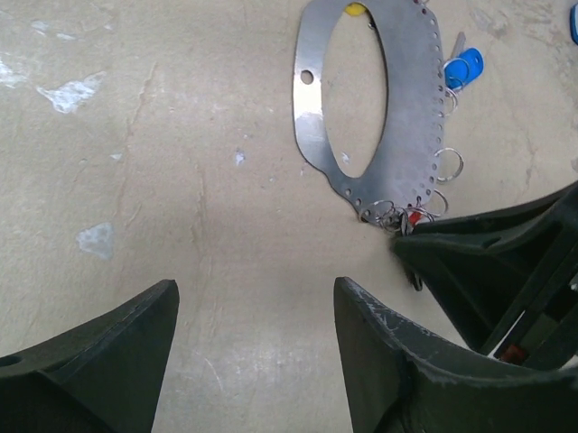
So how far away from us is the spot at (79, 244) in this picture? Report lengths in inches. Approx. 6.9 inches
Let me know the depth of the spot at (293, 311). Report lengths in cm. Approx. 22.6 centimeters
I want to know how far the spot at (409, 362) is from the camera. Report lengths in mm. Approx. 73 millimeters
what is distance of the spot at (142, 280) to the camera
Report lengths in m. Approx. 0.188 meters
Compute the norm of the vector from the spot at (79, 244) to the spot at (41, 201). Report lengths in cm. Approx. 2.5 centimeters
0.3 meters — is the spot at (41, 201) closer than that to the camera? Yes
